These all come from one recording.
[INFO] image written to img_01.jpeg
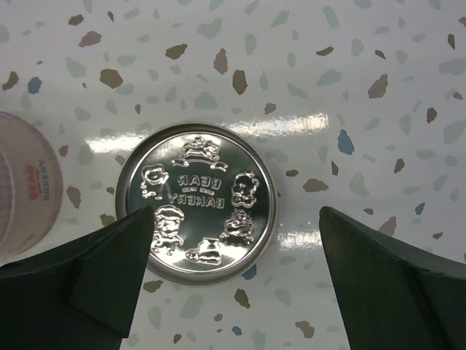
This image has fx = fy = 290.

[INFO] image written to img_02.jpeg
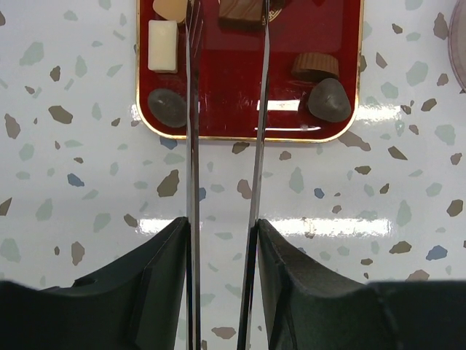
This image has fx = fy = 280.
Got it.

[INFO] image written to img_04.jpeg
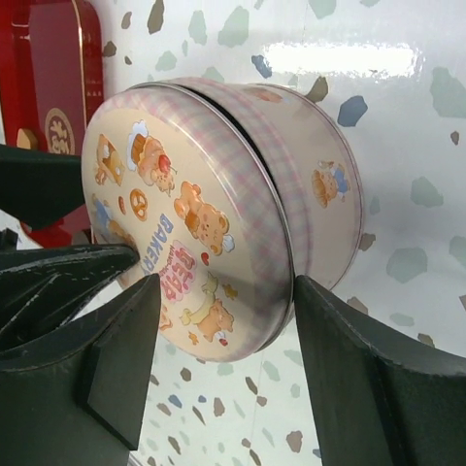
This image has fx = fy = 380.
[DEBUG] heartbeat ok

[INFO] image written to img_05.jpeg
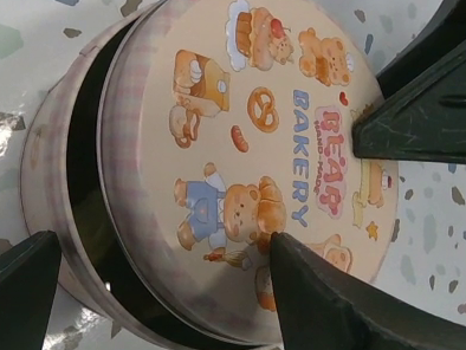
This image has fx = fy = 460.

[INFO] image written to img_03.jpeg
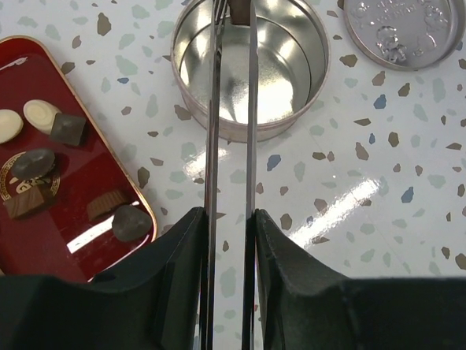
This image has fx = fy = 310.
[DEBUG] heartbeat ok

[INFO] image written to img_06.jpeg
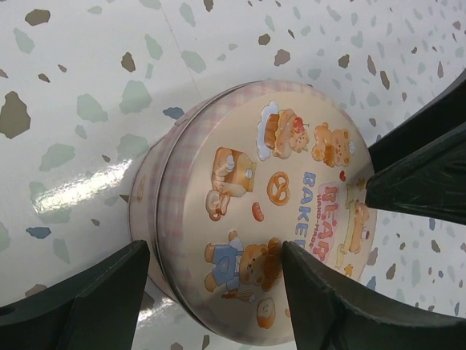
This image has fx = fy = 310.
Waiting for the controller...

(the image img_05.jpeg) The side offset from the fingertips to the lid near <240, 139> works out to 1.0 inches to the right.
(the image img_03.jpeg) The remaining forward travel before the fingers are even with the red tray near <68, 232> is 2.4 inches.
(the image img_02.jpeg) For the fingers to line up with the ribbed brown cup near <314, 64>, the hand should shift 2.6 inches to the right.
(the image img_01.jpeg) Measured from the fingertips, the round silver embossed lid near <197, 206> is 4.2 inches away.
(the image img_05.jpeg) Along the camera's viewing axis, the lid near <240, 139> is 6.0 inches out.
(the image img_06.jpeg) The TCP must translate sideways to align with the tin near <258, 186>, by 0.8 inches to the right.
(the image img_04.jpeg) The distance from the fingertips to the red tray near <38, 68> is 13.1 inches.
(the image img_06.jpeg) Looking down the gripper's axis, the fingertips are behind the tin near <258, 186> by 0.7 inches.
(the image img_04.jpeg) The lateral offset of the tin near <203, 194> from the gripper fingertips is 0.3 inches to the left.
